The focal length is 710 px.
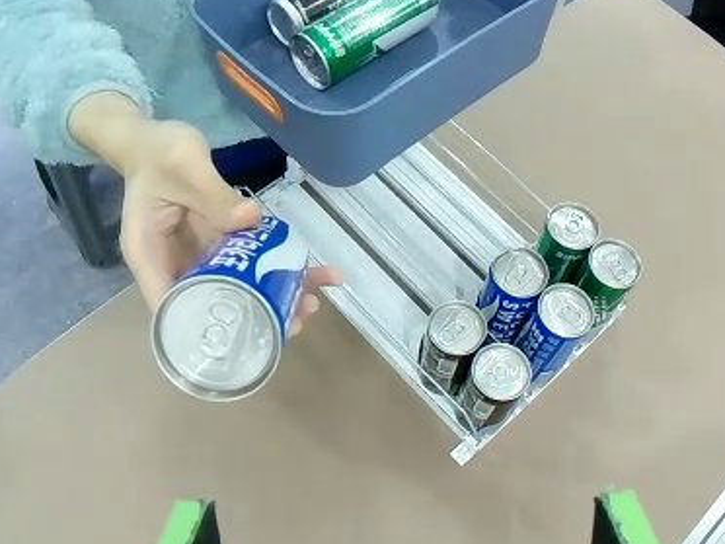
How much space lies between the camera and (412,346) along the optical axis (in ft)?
2.348

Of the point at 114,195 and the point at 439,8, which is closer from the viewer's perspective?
the point at 439,8

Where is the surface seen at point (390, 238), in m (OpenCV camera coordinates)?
(0.031, -0.037, 0.774)

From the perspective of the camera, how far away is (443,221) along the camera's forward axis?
78.6 cm

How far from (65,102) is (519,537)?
54.5cm

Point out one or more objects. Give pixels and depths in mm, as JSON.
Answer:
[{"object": "green tin", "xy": [369, 22], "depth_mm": 559}]

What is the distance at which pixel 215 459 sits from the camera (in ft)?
2.170

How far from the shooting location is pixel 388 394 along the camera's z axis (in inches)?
27.40

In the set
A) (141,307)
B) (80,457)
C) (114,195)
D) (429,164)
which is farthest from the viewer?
(114,195)

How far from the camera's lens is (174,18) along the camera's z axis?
0.641 meters

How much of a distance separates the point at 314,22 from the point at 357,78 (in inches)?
2.44

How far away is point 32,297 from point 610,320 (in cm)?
151.9

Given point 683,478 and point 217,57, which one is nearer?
point 217,57

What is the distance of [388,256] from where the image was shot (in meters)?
0.763

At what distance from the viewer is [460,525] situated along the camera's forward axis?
63.6 centimetres

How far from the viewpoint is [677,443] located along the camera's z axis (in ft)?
2.214

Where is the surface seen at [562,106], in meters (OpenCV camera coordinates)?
(0.261, -0.220, 0.882)

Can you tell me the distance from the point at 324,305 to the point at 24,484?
1.216 ft
